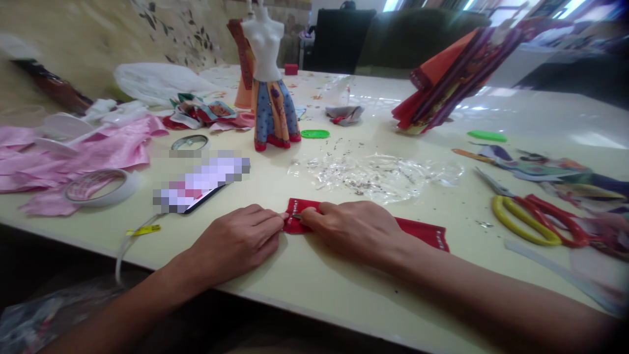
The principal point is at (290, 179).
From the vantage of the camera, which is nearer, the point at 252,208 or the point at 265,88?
the point at 252,208

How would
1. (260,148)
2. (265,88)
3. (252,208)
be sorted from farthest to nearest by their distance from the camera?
1. (260,148)
2. (265,88)
3. (252,208)

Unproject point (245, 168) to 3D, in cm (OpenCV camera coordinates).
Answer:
(-9.1, -3.1, 31.2)

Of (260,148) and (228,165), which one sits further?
(260,148)

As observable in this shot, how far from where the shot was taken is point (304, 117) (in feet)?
1.587

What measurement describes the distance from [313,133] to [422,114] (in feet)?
0.890

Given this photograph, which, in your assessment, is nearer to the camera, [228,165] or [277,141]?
[228,165]

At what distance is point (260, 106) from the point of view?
27.6cm

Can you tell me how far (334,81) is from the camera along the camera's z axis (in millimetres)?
739

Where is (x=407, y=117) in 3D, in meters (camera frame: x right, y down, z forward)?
(0.306, -0.215, 0.398)

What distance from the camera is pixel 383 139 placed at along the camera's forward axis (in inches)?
16.26

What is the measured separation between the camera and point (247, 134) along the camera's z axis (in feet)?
1.357

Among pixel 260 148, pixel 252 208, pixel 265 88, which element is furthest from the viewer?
pixel 260 148

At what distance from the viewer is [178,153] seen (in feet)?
1.136

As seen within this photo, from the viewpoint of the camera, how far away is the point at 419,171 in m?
0.325

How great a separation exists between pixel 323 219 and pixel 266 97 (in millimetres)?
279

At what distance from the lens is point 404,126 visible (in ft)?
1.367

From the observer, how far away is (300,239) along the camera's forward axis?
228mm

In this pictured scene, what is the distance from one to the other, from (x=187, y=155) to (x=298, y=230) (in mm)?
334

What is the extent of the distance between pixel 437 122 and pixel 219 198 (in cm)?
55.3

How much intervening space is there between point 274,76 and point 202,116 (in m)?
0.273

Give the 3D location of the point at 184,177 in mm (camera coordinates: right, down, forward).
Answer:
(-187, -6, 270)

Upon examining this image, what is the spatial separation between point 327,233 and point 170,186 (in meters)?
0.272
